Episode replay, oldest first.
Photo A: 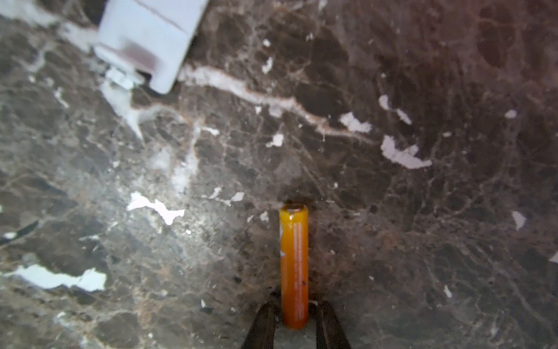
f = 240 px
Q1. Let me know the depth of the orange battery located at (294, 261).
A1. Looks like 0.083 meters.

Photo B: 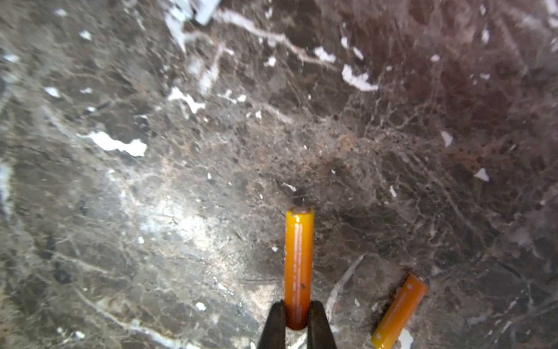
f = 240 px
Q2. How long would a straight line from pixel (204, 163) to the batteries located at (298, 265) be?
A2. That's roughly 0.078 meters.

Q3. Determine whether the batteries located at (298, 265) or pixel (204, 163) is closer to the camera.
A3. Should be the batteries located at (298, 265).

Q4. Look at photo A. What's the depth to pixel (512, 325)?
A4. 0.099 meters or so.

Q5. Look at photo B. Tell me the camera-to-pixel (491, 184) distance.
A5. It's about 0.125 meters away.

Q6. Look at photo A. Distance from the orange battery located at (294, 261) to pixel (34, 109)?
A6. Estimated: 0.098 meters.

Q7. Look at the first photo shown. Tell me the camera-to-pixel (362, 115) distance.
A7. Pixel (362, 115) sits about 0.083 meters away.

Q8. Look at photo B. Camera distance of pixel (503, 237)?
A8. Maybe 0.125 meters.

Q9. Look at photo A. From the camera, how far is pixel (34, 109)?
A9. Close to 0.083 meters.

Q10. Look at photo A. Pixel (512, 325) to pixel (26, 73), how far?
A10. roughly 0.210 meters

